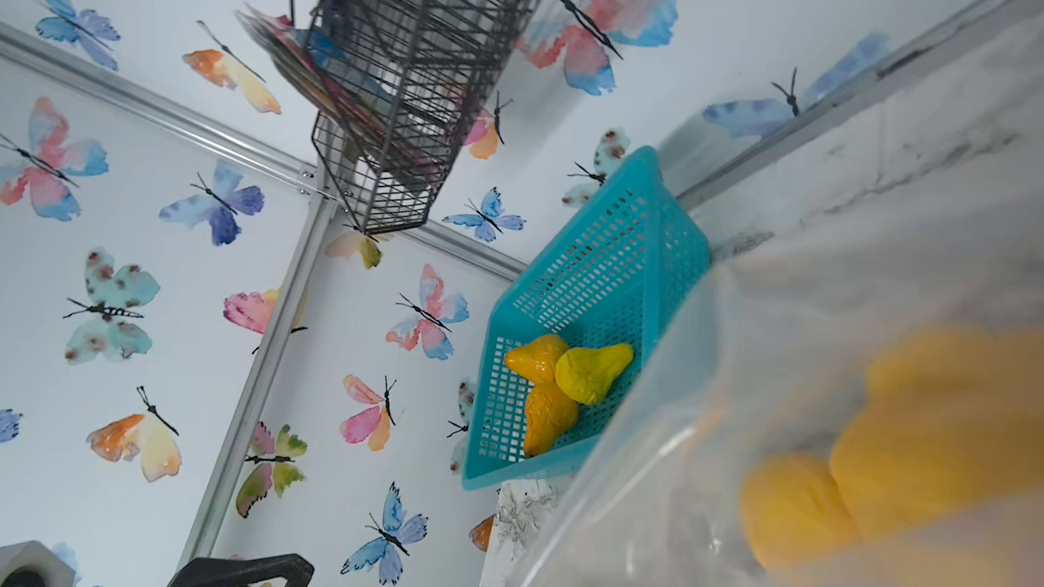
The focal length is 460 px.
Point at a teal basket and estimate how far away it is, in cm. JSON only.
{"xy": [613, 276], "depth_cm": 53.4}
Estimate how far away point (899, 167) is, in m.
0.302
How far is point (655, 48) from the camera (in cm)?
39.8
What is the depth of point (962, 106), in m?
0.279
